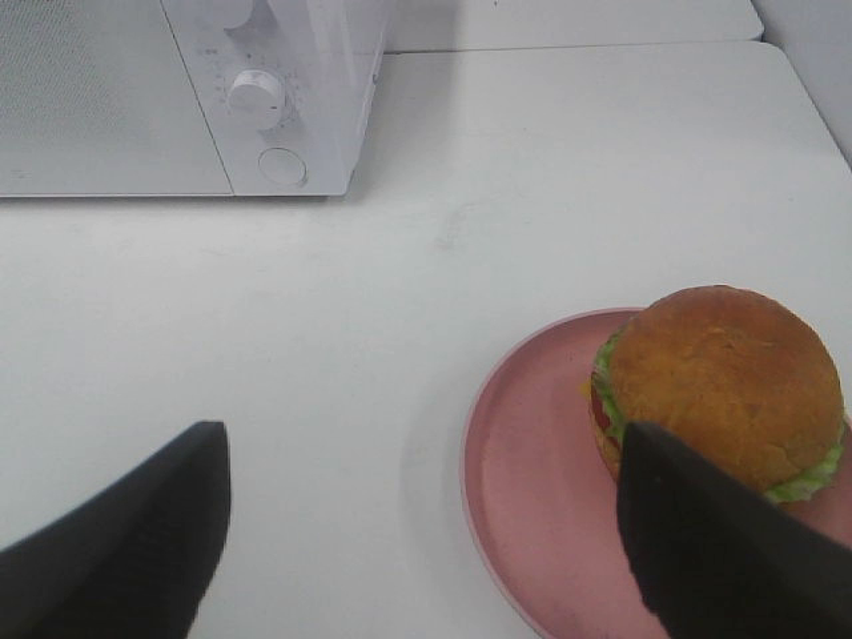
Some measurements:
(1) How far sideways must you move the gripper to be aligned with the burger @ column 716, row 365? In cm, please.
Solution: 13.1 centimetres right
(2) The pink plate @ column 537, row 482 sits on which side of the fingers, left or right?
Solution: right
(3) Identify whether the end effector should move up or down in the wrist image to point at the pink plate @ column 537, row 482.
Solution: down
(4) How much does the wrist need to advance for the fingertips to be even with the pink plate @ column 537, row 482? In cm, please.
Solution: about 20.3 centimetres
